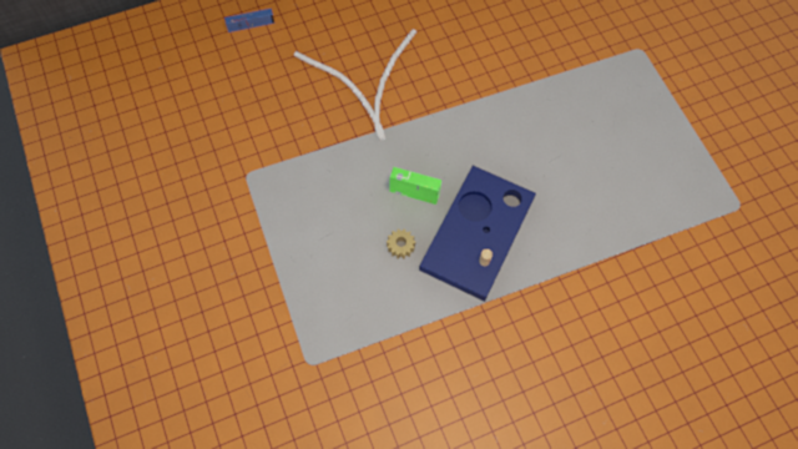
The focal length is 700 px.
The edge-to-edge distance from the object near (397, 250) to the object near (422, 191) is 4.7 centimetres.
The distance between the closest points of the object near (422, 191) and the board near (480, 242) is 1.8 centimetres.
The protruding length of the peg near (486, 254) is 2.2 centimetres.
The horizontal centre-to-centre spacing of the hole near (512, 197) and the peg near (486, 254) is 9.0 centimetres.
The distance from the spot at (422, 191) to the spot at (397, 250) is 7.7 centimetres.
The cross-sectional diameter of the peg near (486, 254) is 1.2 centimetres.
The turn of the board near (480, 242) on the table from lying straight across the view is 63°.
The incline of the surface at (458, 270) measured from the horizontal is 0°.
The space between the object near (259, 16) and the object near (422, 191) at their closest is 29.5 centimetres.
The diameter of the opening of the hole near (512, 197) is 2.3 centimetres.
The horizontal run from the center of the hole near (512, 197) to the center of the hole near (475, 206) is 4.7 centimetres.
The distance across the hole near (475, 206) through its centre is 4.0 centimetres.
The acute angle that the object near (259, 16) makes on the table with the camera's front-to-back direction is 73°.
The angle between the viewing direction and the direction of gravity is 24°.
